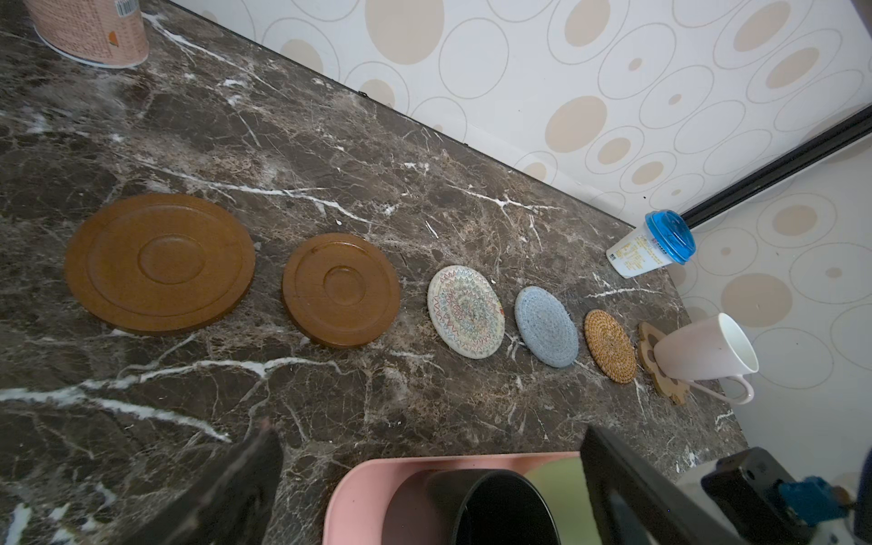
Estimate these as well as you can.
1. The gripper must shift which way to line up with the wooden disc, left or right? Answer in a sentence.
That's left.
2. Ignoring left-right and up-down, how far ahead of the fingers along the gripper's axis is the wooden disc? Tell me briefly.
The wooden disc: 14 cm.
